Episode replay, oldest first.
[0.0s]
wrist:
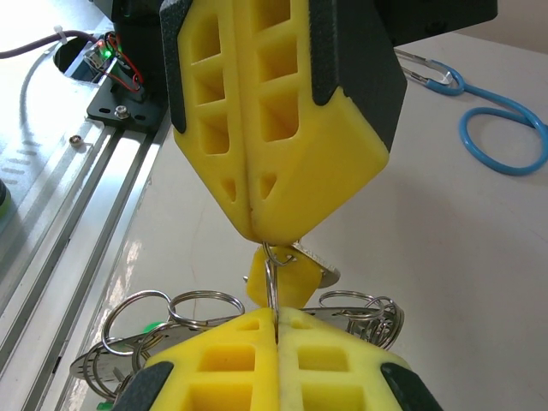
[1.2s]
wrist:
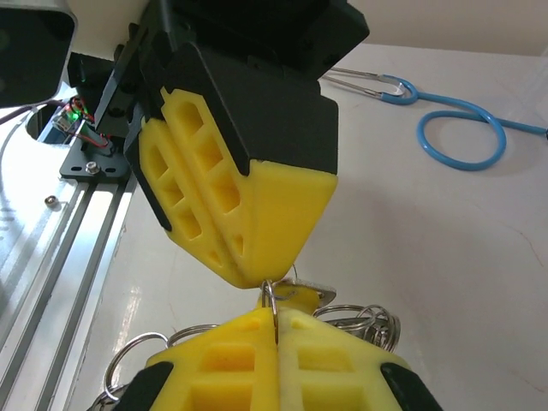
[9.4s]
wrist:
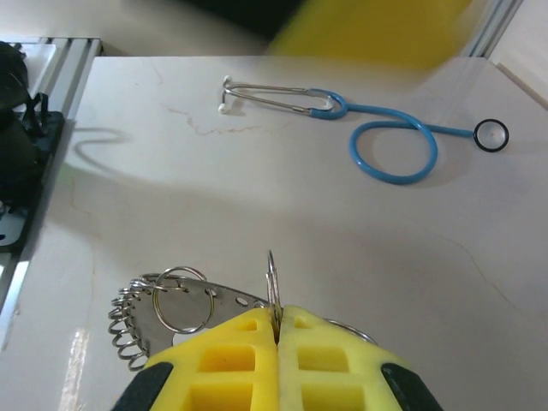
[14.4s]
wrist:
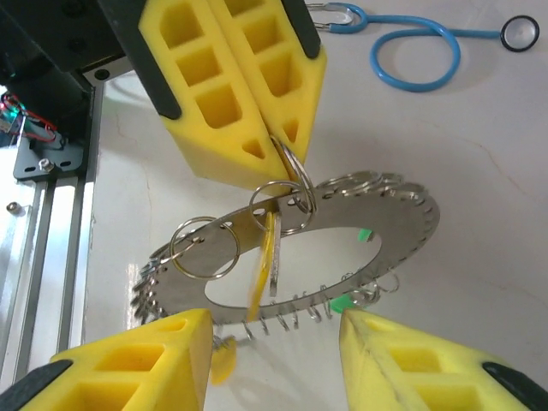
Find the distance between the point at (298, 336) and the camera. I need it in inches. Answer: 10.5
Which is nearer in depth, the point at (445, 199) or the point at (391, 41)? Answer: point at (445, 199)
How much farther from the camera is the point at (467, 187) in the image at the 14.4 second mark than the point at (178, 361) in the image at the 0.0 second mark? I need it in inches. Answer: 10.7
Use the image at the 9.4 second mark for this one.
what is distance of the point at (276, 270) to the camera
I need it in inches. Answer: 12.1
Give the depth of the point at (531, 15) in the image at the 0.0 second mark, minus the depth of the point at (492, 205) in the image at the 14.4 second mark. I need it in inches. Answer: 9.7
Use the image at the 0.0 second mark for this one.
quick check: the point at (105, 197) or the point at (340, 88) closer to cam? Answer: point at (340, 88)
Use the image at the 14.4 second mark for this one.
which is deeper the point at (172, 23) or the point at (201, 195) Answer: point at (201, 195)
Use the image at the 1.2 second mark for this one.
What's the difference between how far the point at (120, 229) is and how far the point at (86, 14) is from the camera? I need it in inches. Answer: 7.9
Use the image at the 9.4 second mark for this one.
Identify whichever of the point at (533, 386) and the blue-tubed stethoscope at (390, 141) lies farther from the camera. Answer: blue-tubed stethoscope at (390, 141)
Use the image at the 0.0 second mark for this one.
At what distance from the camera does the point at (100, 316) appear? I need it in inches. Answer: 9.3
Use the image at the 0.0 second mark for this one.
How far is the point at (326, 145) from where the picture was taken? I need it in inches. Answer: 2.8
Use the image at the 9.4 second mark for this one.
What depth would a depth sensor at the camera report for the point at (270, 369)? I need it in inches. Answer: 2.4
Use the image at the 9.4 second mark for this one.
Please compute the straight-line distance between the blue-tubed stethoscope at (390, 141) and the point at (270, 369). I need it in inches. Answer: 16.9
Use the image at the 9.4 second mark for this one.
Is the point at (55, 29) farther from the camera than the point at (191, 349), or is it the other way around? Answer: point at (55, 29)
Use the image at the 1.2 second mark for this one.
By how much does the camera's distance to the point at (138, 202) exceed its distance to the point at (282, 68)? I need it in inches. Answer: 8.6
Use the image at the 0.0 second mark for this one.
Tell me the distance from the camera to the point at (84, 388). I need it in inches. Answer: 8.3
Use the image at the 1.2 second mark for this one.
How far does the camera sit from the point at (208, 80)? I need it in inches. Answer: 3.5
